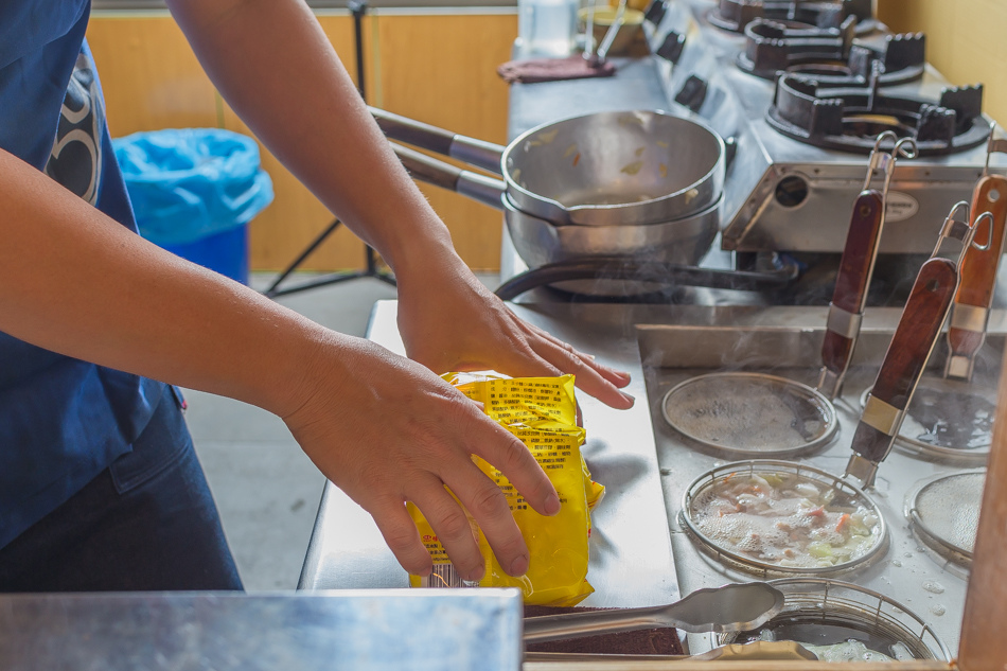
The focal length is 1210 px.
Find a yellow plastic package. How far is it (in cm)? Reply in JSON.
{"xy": [565, 473], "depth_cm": 84.7}
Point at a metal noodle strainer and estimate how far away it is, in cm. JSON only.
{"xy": [782, 398], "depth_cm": 110.6}
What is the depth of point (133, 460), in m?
1.066
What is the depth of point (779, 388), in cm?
112.0
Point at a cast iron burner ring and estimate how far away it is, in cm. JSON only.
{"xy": [877, 116], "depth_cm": 138.3}
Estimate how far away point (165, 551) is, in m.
1.101
